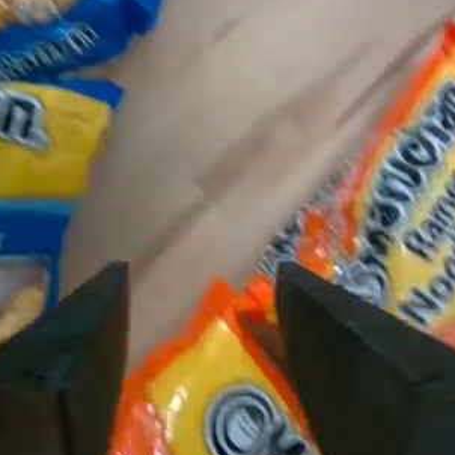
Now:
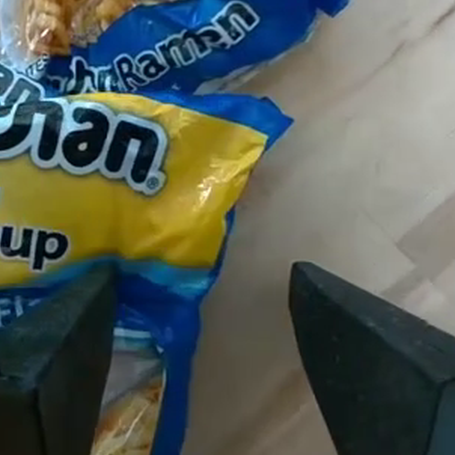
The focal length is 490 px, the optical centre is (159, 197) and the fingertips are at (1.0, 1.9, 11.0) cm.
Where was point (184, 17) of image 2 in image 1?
[47, 31]
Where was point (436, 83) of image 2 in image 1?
[217, 76]
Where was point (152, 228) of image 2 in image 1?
[34, 169]
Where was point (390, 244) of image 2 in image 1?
[191, 181]
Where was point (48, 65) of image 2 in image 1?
out of view
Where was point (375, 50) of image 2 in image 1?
[177, 53]
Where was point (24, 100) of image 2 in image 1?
out of view
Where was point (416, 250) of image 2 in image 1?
[204, 184]
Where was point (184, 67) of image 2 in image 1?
[48, 63]
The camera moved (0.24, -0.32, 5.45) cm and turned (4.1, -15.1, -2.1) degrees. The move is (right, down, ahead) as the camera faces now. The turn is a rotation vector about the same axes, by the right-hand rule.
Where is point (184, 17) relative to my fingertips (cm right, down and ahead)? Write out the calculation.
In image 1: (47, 31)
Lens distortion: small
Corrected for the turn = (47, 31) rotated by (-4.1, 15.1, 2.1) degrees = (184, 71)
Disparity in y = 71 − 17 = 54 px
Pixels from centre = 71 − 197 = -126 px
Depth = (focal length × move down − pixels from centre × move ahead) ÷ disparity = (490 × (-0.32) − (-126) × 5.45) ÷ 54 = (-156.8 − (-686.7)) ÷ 54 = 529.9 ÷ 54 = 9.8 cm
Right of the camera = (x − centre x) × depth ÷ focal length = (184 − 159) × 9.8 ÷ 490 = 0.5 cm
Down from the camera = (y − centre y) × depth ÷ focal length = (17 − 197) × 9.8 ÷ 490 = -3.6 cm
From the fingertips = (right, down, depth) − fingertips = (0.5, -3.6, 9.8) − (1.0, 1.9, 11.0) = (-0.5, -5.5, -1.2) cm
Would the fingertips close on that exact spot? no
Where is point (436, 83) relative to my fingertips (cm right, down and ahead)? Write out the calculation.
In image 1: (217, 76)
Lens distortion: small
Corrected for the turn = (217, 76) rotated by (-4.1, 15.1, 2.1) degrees = (358, 110)
Disparity in x = 358 − 436 = -78 px
Pixels from centre = 358 − 159 = 199 px
Depth = (focal length × move right − pixels from centre × move ahead) ÷ disparity = (490 × 0.24 − 199 × 5.45) ÷ (-78) = (117.6 − 1084.55) ÷ (-78) = -966.95 ÷ (-78) = 12.4 cm
Right of the camera = (x − centre x) × depth ÷ focal length = (436 − 159) × 12.4 ÷ 490 = 7.0 cm
Down from the camera = (y − centre y) × depth ÷ focal length = (83 − 197) × 12.4 ÷ 490 = -2.9 cm
From the fingertips = (right, down, depth) − fingertips = (7.0, -2.9, 12.4) − (1.0, 1.9, 11.0) = (6.0, -4.8, 1.4) cm
Would the fingertips close on that exact spot? no
